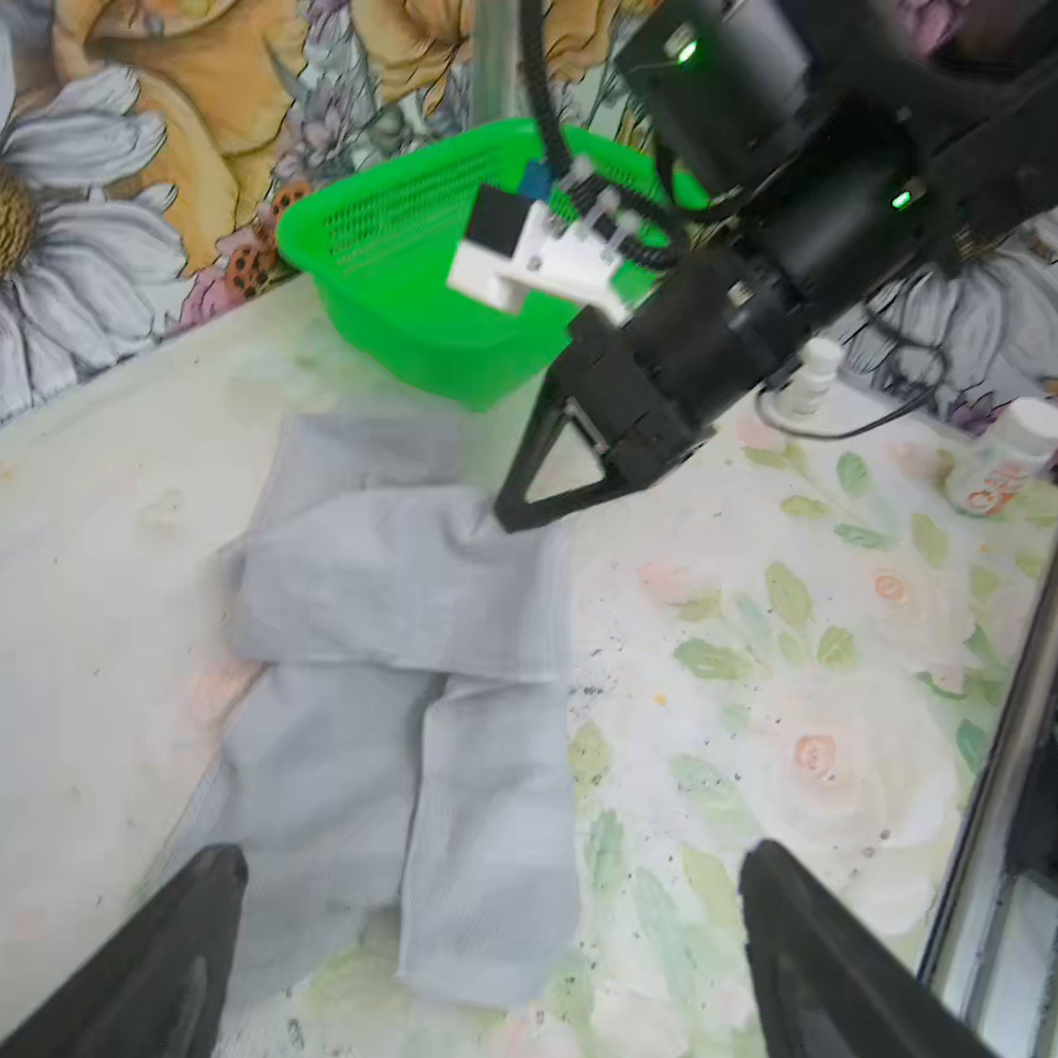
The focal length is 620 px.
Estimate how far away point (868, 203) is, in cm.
21.3
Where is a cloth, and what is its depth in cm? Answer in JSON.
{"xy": [398, 612], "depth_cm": 35.3}
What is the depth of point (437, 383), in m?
0.522
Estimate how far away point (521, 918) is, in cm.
30.8
